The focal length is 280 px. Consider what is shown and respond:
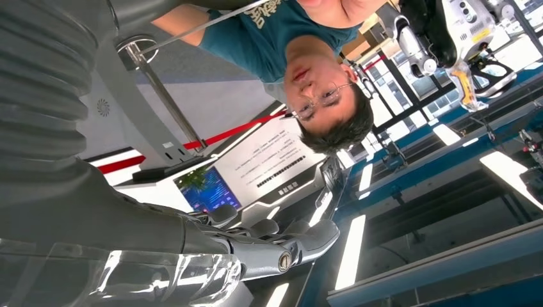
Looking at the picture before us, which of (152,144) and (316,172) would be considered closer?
(152,144)

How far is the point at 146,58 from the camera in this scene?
2.177 meters

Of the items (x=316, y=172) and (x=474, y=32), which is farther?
(x=316, y=172)

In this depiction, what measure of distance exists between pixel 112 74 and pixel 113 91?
12.3 centimetres

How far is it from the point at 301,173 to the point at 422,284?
5088 millimetres

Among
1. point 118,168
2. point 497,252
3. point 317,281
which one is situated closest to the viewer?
point 118,168

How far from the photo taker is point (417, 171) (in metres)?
3.927

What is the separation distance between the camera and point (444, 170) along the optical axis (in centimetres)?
381.9

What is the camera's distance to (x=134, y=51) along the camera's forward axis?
6.567 feet

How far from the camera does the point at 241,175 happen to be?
24.746 feet

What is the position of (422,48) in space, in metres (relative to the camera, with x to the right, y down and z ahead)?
(0.888, -0.637, 1.603)

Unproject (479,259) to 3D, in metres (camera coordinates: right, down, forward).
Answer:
(1.590, 0.782, 2.074)

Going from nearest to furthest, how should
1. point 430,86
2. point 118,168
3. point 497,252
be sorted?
point 118,168 → point 497,252 → point 430,86

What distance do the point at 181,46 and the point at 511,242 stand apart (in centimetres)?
306.0

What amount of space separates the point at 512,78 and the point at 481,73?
15.1 centimetres

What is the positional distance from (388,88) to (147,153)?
664.9cm

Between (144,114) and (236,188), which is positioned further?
(236,188)

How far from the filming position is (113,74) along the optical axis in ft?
4.898

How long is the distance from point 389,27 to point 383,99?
5.650 m

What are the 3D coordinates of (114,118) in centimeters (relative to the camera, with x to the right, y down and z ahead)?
(-82.7, -20.6, 145.3)

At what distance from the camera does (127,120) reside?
4.653 feet

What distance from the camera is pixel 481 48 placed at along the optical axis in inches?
62.46

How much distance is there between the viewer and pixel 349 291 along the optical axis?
2.415m
